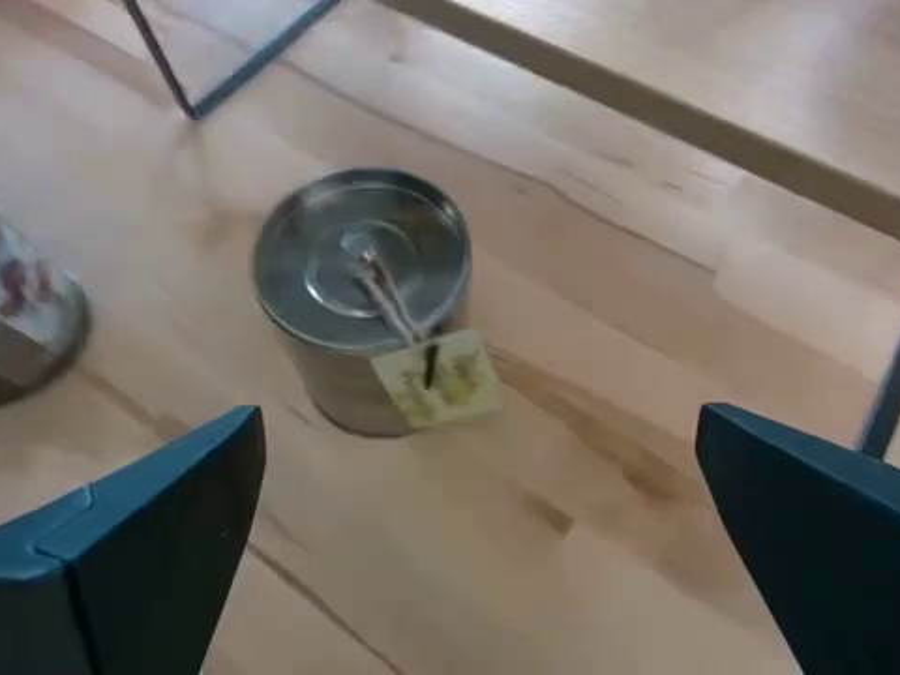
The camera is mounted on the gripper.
* **remaining stroke from the fingertips to the tagged tin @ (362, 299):** 9.8 cm.
* **the tagged tin left-right relation to gripper:** Left.
